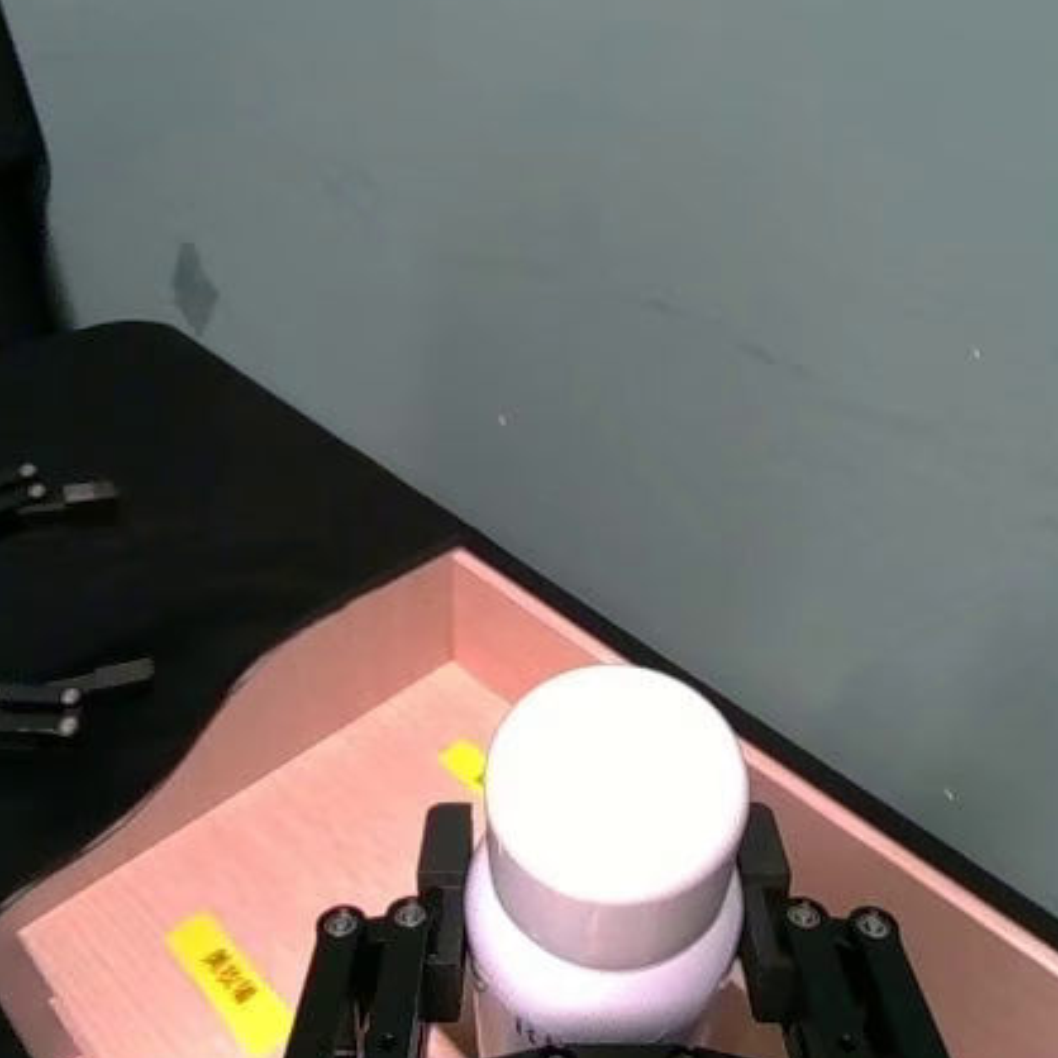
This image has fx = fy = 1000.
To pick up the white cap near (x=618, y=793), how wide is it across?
It measures about 3.2 centimetres.
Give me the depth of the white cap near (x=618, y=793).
The camera is 12.5 centimetres from the white cap near (x=618, y=793).
